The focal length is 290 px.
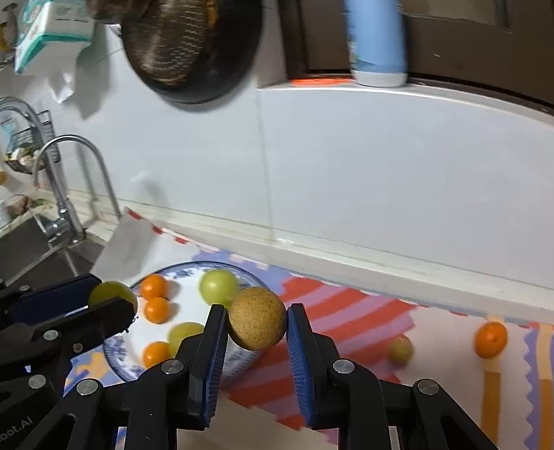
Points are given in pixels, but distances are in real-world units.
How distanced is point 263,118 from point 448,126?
20.4 centimetres

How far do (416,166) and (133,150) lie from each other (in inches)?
17.67

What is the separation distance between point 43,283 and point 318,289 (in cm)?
54.8

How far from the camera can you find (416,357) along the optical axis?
10.23 inches

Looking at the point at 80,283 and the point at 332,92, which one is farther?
the point at 332,92

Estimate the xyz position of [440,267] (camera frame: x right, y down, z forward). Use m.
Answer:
(0.196, 0.049, 0.301)

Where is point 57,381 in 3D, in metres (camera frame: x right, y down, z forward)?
(-0.079, 0.057, 0.070)

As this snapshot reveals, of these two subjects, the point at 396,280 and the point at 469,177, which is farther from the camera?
the point at 396,280

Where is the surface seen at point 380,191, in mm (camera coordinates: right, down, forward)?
(113, -37, 298)

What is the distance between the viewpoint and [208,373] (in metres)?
0.076

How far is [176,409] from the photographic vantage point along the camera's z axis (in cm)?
6.2

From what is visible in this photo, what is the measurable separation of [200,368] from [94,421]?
0.121 ft

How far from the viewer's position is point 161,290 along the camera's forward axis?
13.83 inches

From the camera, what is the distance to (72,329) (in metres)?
0.094

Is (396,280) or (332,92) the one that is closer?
(332,92)

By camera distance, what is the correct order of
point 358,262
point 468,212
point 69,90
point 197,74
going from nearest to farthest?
point 468,212 < point 197,74 < point 358,262 < point 69,90

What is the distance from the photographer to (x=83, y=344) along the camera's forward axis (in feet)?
0.315

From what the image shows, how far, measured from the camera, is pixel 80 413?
49 millimetres

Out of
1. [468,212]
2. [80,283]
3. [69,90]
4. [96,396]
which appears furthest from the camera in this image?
[69,90]

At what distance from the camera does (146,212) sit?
20.26 inches

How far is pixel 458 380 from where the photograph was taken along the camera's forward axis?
0.735 ft

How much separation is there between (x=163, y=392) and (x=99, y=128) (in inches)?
22.82

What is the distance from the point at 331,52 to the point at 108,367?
465mm
